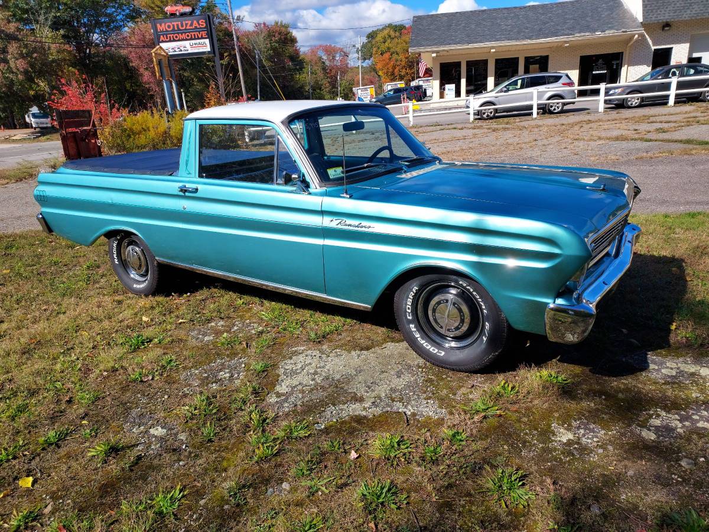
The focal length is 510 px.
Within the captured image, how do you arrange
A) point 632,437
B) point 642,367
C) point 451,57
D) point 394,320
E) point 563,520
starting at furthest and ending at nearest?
point 451,57
point 394,320
point 642,367
point 632,437
point 563,520

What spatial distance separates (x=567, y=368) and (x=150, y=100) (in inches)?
1719

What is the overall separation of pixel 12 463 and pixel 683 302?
4758mm

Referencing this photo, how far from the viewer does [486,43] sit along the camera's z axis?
30781mm

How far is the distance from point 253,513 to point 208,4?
52.3m

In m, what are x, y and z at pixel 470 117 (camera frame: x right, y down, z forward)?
(4.52, -5.79, 19.75)

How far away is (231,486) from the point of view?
101 inches

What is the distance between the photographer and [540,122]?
17.2 metres

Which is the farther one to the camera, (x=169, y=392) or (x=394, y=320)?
(x=394, y=320)

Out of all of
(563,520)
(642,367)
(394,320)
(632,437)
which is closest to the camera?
(563,520)

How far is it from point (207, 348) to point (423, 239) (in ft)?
6.61

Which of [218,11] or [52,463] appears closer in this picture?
[52,463]

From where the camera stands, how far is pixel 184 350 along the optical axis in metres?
4.04

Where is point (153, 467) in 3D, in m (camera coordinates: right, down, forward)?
(-1.10, 1.11, 2.78)

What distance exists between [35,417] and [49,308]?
6.74 feet

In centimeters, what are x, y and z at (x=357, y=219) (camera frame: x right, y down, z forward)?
(2, -31, 339)

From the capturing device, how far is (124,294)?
527 centimetres

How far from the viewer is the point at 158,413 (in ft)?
10.7

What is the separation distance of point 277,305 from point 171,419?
5.51ft

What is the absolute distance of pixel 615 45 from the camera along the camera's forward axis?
30469 mm

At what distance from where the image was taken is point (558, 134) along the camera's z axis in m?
13.9

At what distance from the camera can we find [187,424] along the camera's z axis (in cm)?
312

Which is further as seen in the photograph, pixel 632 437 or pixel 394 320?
pixel 394 320
